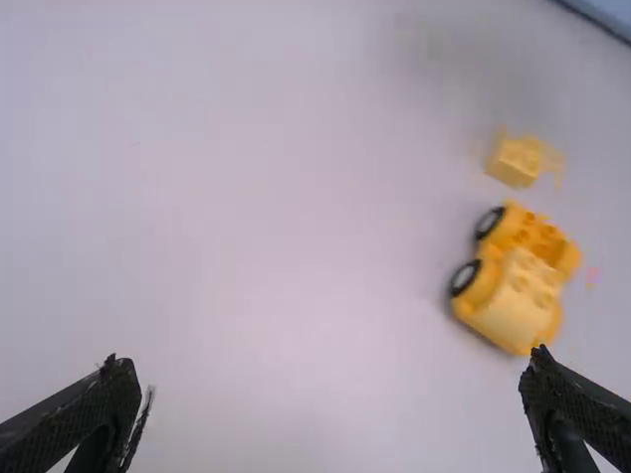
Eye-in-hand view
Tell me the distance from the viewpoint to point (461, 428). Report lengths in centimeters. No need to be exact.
21 centimeters.
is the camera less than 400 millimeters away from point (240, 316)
Yes.
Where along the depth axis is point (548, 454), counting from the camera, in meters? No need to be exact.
0.08 meters.
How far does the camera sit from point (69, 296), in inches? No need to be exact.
8 inches.
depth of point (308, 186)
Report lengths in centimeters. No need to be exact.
26 centimeters.
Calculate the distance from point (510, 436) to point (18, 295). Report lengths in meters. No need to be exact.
0.27 meters.
